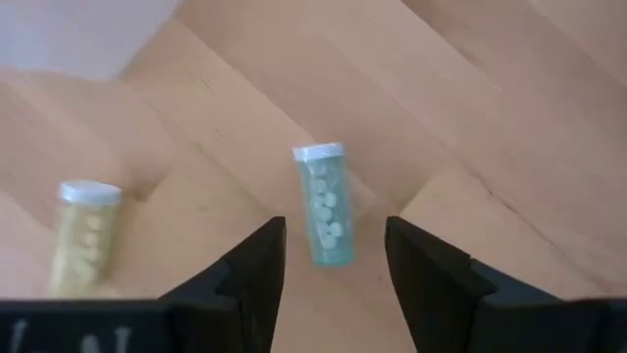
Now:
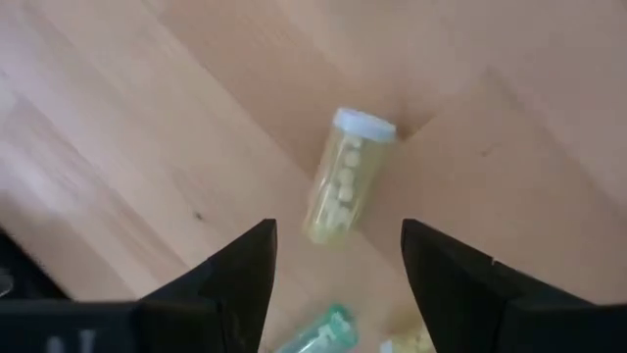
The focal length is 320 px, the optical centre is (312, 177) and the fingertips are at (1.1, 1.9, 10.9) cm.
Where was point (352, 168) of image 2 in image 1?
[95, 230]
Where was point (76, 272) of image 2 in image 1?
out of view
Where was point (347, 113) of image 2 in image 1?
[69, 186]
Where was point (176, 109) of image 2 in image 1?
out of view
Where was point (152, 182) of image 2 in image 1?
out of view
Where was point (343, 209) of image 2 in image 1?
[91, 267]
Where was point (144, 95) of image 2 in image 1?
out of view
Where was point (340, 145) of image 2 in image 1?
[68, 213]
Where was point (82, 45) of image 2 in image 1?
out of view
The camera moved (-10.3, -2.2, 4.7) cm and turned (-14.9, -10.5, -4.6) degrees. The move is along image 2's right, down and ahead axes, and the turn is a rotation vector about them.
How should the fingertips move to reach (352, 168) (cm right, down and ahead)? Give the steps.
Match in image 1: (95, 230)
Lens distortion: small
Without the rotation = (95, 230) rotated by (14.9, 10.5, 4.6) degrees = (172, 131)
Shift in x = 172 - 352 = -180 px
Pixels from centre = 172 - 312 = -140 px
Depth = (focal length * move right - pixels from centre * move ahead) / shift = (320 * (-10.3) - (-140) * 4.7) / (-180) = (-3296 - (-658)) / (-180) = -2638 / (-180) = 14.7 cm
Right of the camera = (x - centre x) * depth / focal length = (352 - 312) * 14.7 / 320 = 1.8 cm
Down from the camera = (y - centre y) * depth / focal length = (168 - 177) * 14.7 / 320 = -0.4 cm
Offset = (right, down, depth) - fingertips = (1.8, -0.4, 14.7) - (1.1, 1.9, 10.9) = (0.7, -2.3, 3.8) cm
Would the fingertips close on that exact spot? no
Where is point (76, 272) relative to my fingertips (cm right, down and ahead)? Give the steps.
Match in image 1: out of view, so can't triangulate
Depth by eye ≈ 21.0 cm
Right of the camera ≈ -15.7 cm
Down from the camera ≈ 6.3 cm
Offset = (right, down, depth) - fingertips = (-15.7, 6.3, 21.0) - (1.1, 1.9, 10.9) = (-16.8, 4.4, 10.1) cm
Would the fingertips close on that exact spot? no
